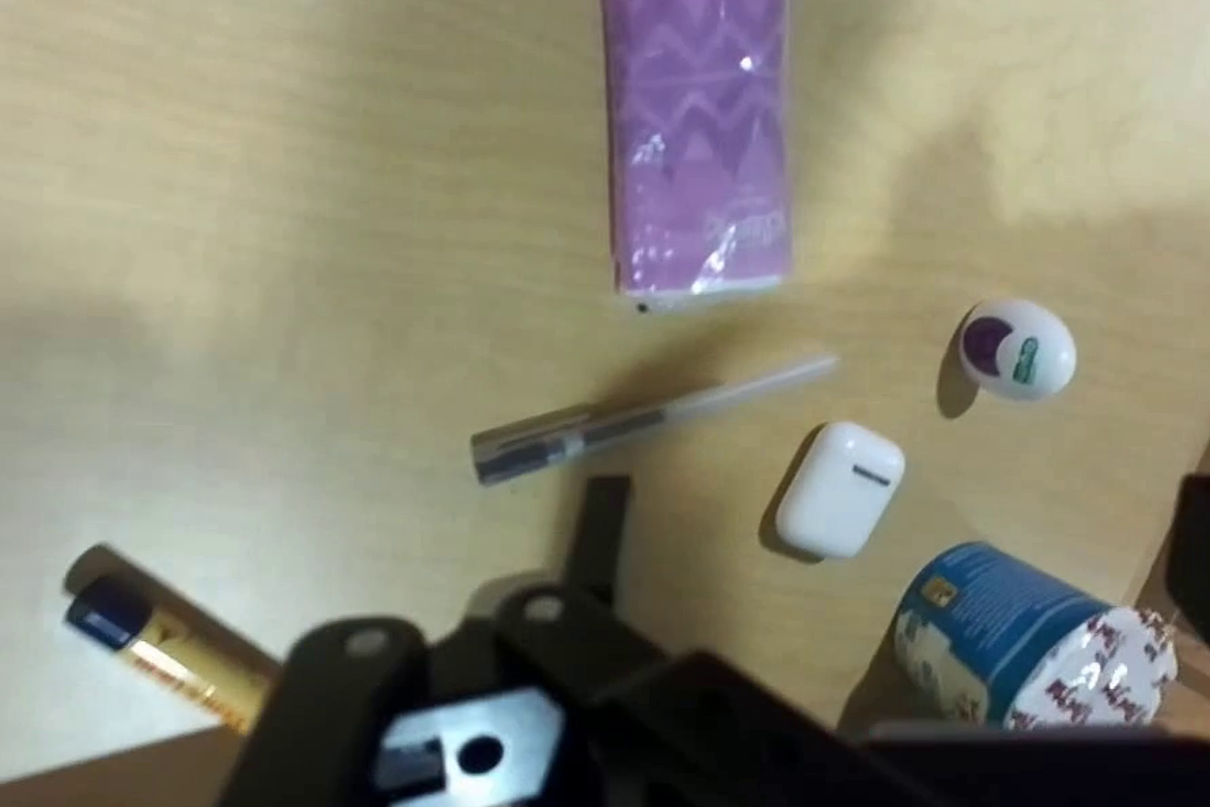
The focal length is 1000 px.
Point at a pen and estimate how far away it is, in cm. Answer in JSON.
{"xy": [651, 423], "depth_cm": 34.0}
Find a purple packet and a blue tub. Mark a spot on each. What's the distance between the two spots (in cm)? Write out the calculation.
Purple packet: pixel (701, 117), depth ~ 29.4 cm
Blue tub: pixel (1002, 632), depth ~ 39.0 cm
Gap in the image plane ~ 20.8 cm
Depth gap = 39.0 - 29.4 = 9.6 cm
Total distance = sqrt(gap in the image plane**2 + depth gap**2) = sqrt(20.8**2 + 9.6**2) = 22.9 cm
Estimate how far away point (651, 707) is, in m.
0.091
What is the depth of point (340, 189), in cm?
27.3
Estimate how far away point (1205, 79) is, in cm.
42.4
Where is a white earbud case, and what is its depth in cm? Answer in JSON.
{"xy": [841, 488], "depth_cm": 37.8}
